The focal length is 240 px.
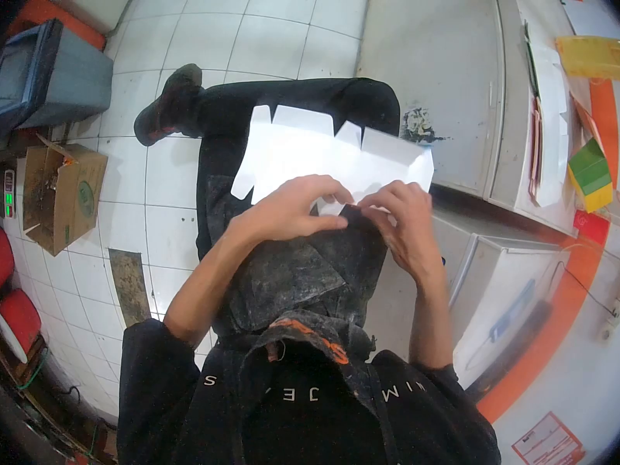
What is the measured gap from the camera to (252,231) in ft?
0.970

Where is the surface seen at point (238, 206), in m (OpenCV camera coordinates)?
(-0.118, -0.043, 0.383)

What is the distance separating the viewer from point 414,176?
365mm

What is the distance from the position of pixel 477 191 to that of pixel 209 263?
17.24 inches

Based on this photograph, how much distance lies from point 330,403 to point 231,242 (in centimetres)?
23.6

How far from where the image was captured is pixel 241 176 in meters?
0.384

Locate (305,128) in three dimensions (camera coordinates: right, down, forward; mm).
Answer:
(-8, -167, 361)

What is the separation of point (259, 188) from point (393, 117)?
10.20 inches

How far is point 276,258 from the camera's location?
0.335 metres

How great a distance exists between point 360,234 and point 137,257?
43.82 inches

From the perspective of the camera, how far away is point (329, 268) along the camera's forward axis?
0.354 meters

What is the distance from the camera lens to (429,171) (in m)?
0.365

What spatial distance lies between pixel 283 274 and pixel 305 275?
1.27 inches

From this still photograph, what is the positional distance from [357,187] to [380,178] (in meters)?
0.040

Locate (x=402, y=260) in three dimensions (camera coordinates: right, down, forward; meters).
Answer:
(0.121, 0.037, 0.298)

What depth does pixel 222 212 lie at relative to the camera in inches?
14.63

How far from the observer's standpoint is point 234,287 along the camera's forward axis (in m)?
0.358

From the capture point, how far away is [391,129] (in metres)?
0.358
